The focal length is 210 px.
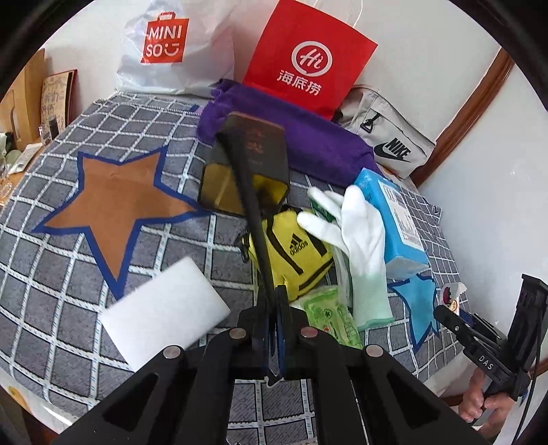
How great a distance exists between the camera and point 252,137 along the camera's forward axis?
19.9 centimetres

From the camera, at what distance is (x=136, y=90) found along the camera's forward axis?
0.274 m

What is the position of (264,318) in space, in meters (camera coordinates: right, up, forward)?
(-0.002, -0.033, 0.083)

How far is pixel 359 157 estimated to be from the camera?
41.7 centimetres

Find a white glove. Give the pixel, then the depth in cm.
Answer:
[360,236], 19.2 cm

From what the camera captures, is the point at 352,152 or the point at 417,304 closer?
the point at 417,304

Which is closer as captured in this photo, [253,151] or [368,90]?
[253,151]

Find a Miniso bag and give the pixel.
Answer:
(164, 45)

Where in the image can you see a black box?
[250, 164]

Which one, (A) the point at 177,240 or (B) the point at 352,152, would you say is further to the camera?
(B) the point at 352,152

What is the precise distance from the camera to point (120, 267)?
0.139 meters

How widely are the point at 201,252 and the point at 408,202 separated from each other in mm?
520

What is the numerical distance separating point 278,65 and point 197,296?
443 mm

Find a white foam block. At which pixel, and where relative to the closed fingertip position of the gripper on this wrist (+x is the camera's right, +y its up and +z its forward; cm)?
(164, 308), offset (-6.5, -0.9, -1.6)

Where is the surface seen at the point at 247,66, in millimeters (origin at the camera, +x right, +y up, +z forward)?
(-49, 371, 342)

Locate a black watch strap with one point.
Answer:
(247, 192)

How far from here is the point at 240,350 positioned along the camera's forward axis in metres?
0.067

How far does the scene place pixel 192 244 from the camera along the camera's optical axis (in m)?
0.179

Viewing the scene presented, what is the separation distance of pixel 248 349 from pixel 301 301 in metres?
0.102

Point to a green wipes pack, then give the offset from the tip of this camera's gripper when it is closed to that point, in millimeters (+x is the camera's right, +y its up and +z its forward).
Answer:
(329, 318), offset (51, -35, 37)

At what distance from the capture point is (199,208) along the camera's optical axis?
7.99 inches

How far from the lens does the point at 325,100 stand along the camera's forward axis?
388mm

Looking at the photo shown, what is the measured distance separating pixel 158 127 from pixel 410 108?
71.1 cm
